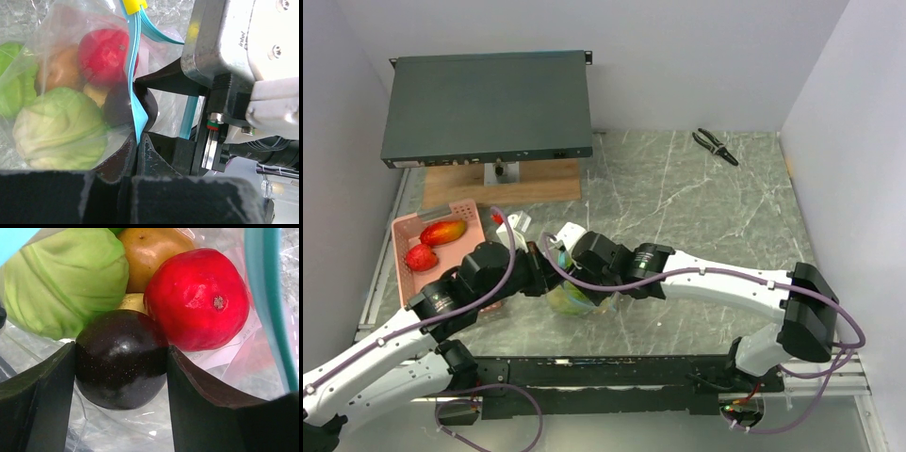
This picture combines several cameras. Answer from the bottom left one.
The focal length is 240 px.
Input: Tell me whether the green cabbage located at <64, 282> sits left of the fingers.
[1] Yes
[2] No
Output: 1
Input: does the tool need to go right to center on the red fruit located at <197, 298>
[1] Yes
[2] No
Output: 1
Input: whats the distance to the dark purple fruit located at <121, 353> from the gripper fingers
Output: 2.0 centimeters
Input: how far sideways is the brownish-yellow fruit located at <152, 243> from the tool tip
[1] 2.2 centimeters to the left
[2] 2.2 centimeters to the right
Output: 2
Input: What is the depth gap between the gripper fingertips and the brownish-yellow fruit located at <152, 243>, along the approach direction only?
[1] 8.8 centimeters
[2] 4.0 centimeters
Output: 1
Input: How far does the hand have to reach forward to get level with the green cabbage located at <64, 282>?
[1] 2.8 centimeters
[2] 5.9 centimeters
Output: 1
